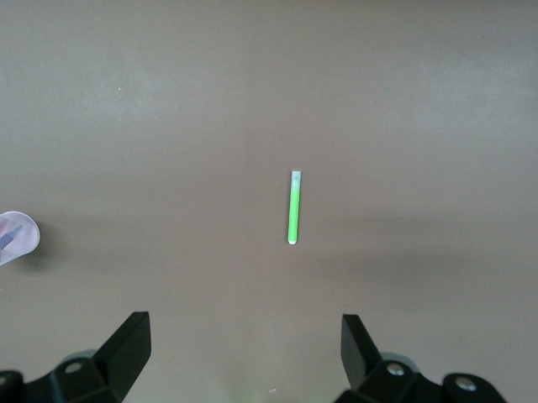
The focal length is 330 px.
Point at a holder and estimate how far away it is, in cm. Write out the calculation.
Pixel: (14, 238)
Edges: (20, 211), (20, 256)
Size in the image = 256 - 211 = 45 px
Actual size ≈ 8.0 cm
Distance from the camera = focal length * actual size / size in the image = 330 * 8.0 / 45 = 58.7 cm
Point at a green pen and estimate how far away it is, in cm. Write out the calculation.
Pixel: (293, 208)
Edges: (292, 244), (296, 171)
Size in the image = sqrt((296 - 292)^2 + (244 - 171)^2) = 73 px
Actual size ≈ 13.3 cm
Distance from the camera = focal length * actual size / size in the image = 330 * 13.3 / 73 = 60.1 cm
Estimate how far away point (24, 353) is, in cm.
63.9
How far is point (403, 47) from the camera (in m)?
0.538
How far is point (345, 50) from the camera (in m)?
0.538
